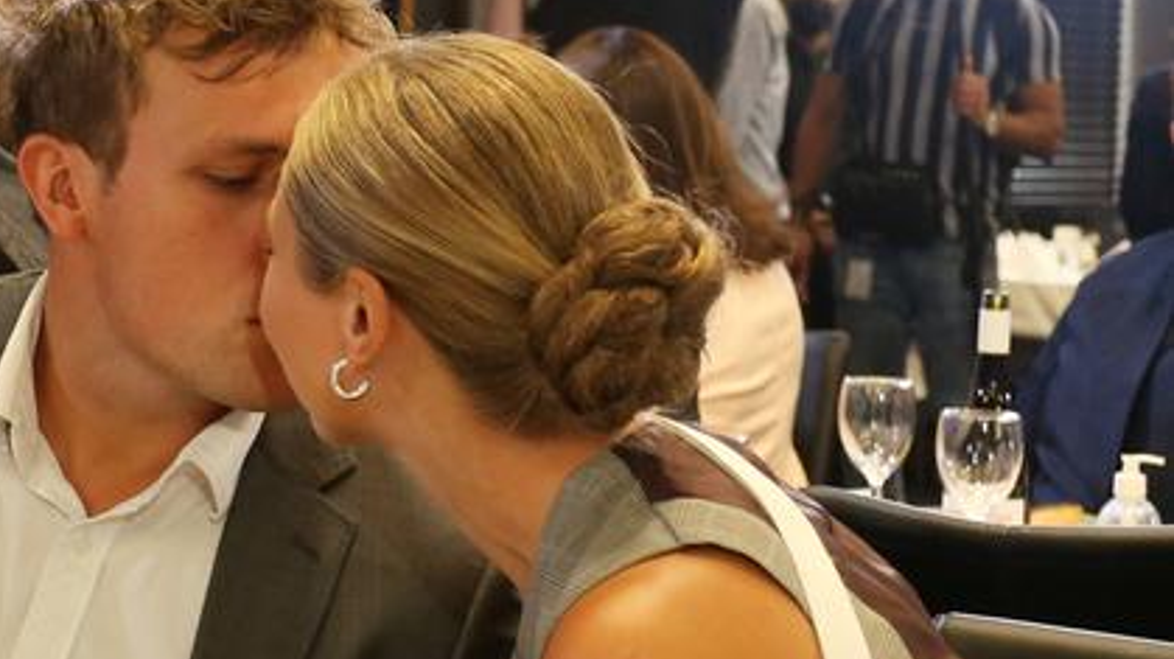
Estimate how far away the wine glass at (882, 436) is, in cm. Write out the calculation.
Edge pixels: (878, 376), (878, 498)
True span ≈ 18.2 cm
Span in the image = 498 − 376 = 122 px
Focal length ≈ 2670 px
Depth = focal length × true span / span in the image = 2670 × 18.2 / 122 = 398.3 cm
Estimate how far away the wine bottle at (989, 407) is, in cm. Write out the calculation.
Edge pixels: (984, 289), (984, 521)
True span ≈ 33.9 cm
Span in the image = 521 − 289 = 232 px
Depth = focal length × true span / span in the image = 2670 × 33.9 / 232 = 390.1 cm
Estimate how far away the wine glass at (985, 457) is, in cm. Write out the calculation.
Edge pixels: (978, 407), (978, 521)
True span ≈ 16.3 cm
Span in the image = 521 − 407 = 114 px
Depth = focal length × true span / span in the image = 2670 × 16.3 / 114 = 381.8 cm
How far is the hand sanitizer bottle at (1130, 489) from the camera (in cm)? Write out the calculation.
Edge pixels: (1130, 453), (1130, 527)
True span ≈ 10.3 cm
Span in the image = 527 − 453 = 74 px
Depth = focal length × true span / span in the image = 2670 × 10.3 / 74 = 371.6 cm
